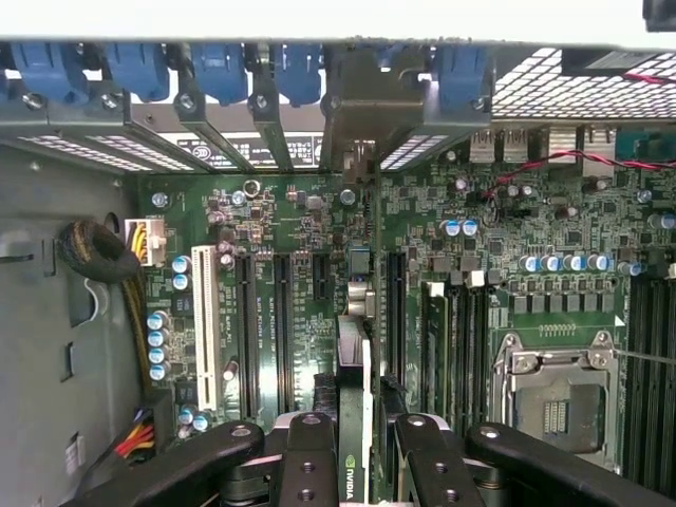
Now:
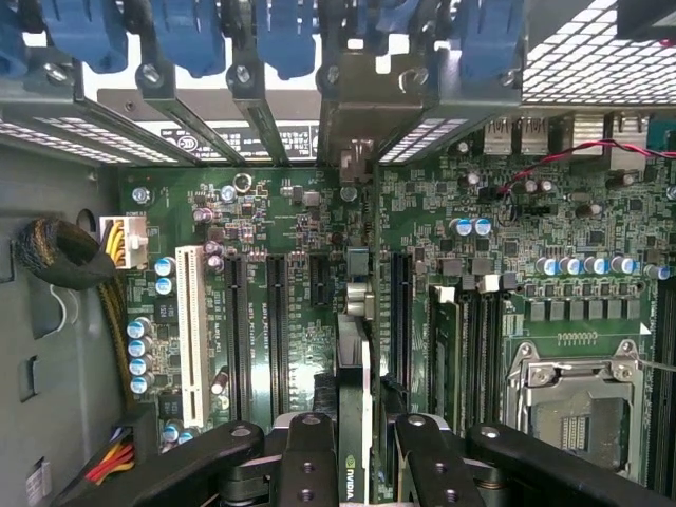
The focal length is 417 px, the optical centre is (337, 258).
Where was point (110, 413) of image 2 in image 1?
[131, 398]
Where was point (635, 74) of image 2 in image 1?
[595, 95]
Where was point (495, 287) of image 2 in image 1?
[481, 282]
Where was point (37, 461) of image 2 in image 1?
[73, 435]
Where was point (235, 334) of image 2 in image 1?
[244, 326]
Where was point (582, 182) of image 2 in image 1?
[560, 187]
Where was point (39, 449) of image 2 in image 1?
[74, 425]
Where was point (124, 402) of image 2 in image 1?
[142, 390]
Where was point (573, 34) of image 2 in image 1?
[535, 65]
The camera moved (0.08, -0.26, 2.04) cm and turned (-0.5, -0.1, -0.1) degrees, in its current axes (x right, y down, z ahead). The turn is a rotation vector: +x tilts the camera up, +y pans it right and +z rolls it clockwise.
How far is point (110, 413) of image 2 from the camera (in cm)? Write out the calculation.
In image 1: (131, 398)
Lens distortion: small
With the camera's turn undone = (131, 398) rotated by (0.5, 0.1, 0.1) degrees = (132, 393)
Parallax in x = 132 - 110 = 22 px
Pixels from centre = 132 - 337 = -205 px
Depth = (focal length × move right - pixels from centre × move ahead) / parallax = (417 × 0.08 - (-205) × 2.04) / 22 = (33.36 - (-418.2)) / 22 = 451.56 / 22 = 20.5 cm
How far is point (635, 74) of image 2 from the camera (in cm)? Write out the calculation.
In image 1: (595, 95)
Lens distortion: small
With the camera's turn undone = (595, 95) rotated by (0.5, 0.1, 0.1) degrees = (597, 91)
Parallax in x = 597 - 635 = -38 px
Pixels from centre = 597 - 337 = 260 px
Depth = (focal length × move right - pixels from centre × move ahead) / parallax = (417 × 0.08 - 260 × 2.04) / (-38) = (33.36 - 530.4) / (-38) = -497.04 / (-38) = 13.1 cm
